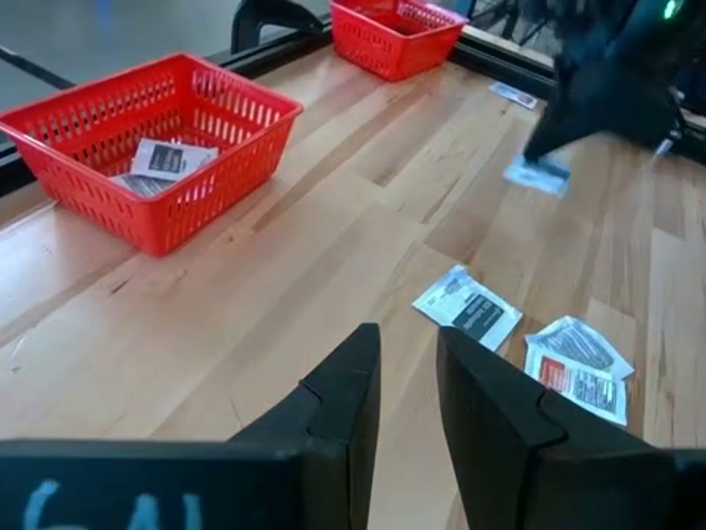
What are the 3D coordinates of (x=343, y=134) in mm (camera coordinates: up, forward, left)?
(120, 444, 8)

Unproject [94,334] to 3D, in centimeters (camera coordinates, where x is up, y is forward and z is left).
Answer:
(-3.6, 25.0, 13.3)

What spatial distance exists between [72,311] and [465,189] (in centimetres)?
30.7

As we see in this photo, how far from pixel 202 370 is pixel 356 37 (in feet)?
1.417

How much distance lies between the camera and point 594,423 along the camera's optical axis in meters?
0.062

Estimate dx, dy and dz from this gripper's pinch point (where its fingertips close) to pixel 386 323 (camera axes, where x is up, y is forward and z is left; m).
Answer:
(-0.015, 0.182, -0.005)

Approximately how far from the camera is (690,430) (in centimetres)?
27.2

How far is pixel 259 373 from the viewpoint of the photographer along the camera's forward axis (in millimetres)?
251

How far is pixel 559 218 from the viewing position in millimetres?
409

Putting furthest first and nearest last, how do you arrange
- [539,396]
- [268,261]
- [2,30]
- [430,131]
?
[2,30]
[430,131]
[268,261]
[539,396]

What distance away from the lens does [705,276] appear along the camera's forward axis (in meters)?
0.387

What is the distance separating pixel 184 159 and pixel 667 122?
317 mm

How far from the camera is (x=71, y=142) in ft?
1.034

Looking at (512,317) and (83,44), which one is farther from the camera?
(83,44)

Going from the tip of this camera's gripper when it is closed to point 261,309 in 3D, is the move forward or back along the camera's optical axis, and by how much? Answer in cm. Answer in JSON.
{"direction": "forward", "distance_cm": 17.2}

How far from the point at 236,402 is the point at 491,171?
0.321 meters

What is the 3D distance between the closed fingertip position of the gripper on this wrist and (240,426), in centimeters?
14.9

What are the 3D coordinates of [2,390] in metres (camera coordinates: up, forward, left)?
(-0.057, 0.221, 0.159)

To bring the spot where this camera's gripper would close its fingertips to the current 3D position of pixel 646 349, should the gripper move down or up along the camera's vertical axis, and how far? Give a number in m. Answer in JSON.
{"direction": "down", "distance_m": 0.037}

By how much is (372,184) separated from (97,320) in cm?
22.5

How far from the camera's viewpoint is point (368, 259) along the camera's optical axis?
328 mm

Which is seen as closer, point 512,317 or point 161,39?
point 512,317

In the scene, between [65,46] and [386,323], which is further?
[65,46]

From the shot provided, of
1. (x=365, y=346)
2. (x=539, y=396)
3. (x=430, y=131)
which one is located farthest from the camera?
(x=430, y=131)

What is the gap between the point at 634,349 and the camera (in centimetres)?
31.2

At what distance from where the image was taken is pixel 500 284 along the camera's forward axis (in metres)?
0.334

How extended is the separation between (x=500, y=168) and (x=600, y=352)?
21.2 cm
